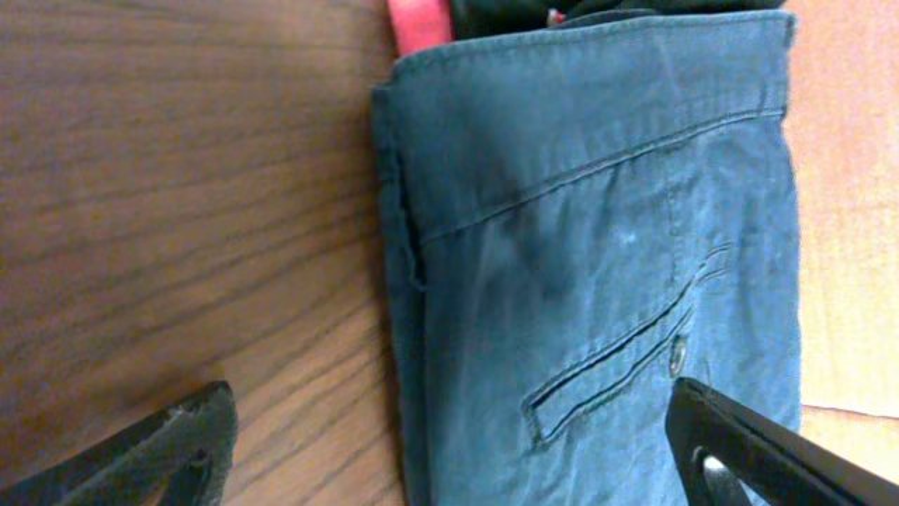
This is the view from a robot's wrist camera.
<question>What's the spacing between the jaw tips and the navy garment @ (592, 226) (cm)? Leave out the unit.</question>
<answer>6.8</answer>
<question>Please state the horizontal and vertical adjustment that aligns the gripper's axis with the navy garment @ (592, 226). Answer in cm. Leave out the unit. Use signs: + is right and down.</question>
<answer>(4.1, -2.4)</answer>
